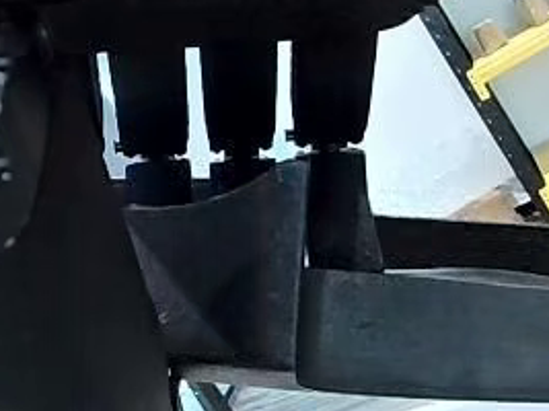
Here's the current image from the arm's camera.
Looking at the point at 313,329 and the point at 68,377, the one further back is the point at 313,329.
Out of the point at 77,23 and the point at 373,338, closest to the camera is the point at 77,23.
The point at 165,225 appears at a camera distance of 0.08m.
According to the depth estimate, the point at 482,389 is 0.09m from the camera.
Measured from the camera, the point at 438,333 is 0.09m away.
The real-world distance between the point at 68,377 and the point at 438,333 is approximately 0.05m.
